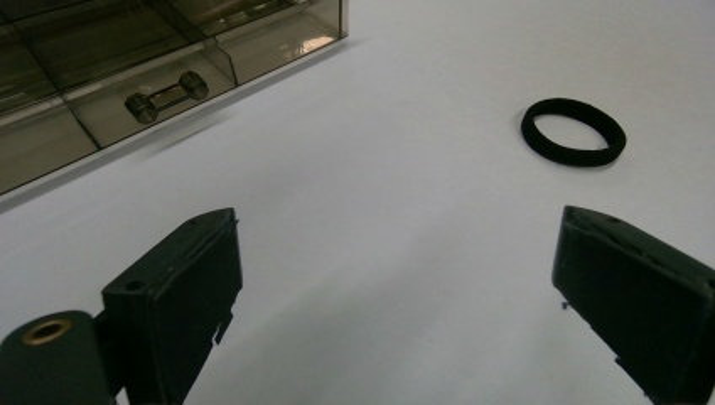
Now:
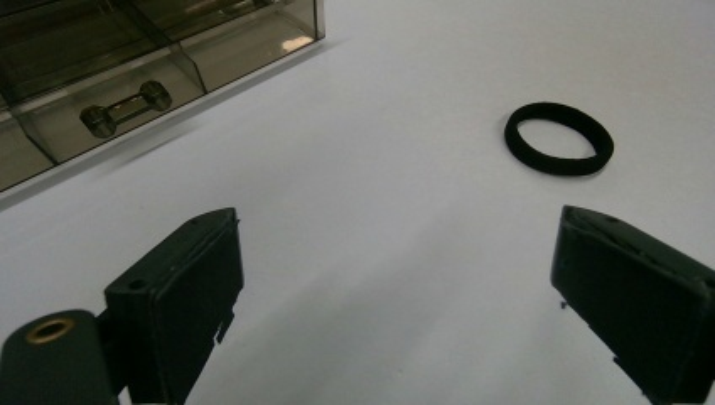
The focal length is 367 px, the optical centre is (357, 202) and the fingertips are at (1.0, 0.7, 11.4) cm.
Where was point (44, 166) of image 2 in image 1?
[90, 149]
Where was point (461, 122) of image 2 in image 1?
[479, 116]
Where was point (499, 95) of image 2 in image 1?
[515, 92]
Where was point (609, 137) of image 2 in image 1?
[621, 131]
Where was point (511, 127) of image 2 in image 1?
[527, 121]
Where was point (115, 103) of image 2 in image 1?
[156, 92]
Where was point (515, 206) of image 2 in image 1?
[532, 194]
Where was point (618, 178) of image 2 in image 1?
[630, 168]
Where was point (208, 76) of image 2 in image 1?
[240, 70]
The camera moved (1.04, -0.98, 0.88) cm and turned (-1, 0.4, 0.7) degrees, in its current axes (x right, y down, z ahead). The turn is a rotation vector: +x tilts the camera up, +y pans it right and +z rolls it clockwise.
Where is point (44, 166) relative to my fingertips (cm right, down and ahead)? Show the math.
Match in image 1: (90, 149)
Lens distortion: small
Without the rotation = (90, 149) rotated by (1, -0.4, -0.7) degrees = (85, 145)
Parallax in x = 85 - 44 = 41 px
Pixels from centre = 85 - 357 = -272 px
Depth = (focal length * move right - pixels from centre * move ahead) / parallax = (367 * 1.04 - (-272) * 0.88) / 41 = (381.68 - (-239.36)) / 41 = 621.04 / 41 = 15.1 cm
Right of the camera = (x - centre x) * depth / focal length = (44 - 357) * 15.1 / 367 = -12.9 cm
Down from the camera = (y - centre y) * depth / focal length = (166 - 202) * 15.1 / 367 = -1.5 cm
Offset = (right, down, depth) - fingertips = (-12.9, -1.5, 15.1) - (1.0, 0.7, 11.4) = (-13.9, -2.2, 3.7) cm
Between the fingers? no
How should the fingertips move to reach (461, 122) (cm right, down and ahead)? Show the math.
Match in image 1: (479, 116)
Lens distortion: small
Without the rotation = (479, 116) rotated by (1, -0.4, -0.7) degrees = (476, 108)
Parallax in x = 476 - 461 = 15 px
Pixels from centre = 476 - 357 = 119 px
Depth = (focal length * move right - pixels from centre * move ahead) / parallax = (367 * 1.04 - 119 * 0.88) / 15 = (381.68 - 104.72) / 15 = 276.96 / 15 = 18.5 cm
Right of the camera = (x - centre x) * depth / focal length = (461 - 357) * 18.5 / 367 = 5.2 cm
Down from the camera = (y - centre y) * depth / focal length = (122 - 202) * 18.5 / 367 = -4.0 cm
Offset = (right, down, depth) - fingertips = (5.2, -4.0, 18.5) - (1.0, 0.7, 11.4) = (4.2, -4.7, 7.1) cm
Between the fingers? no
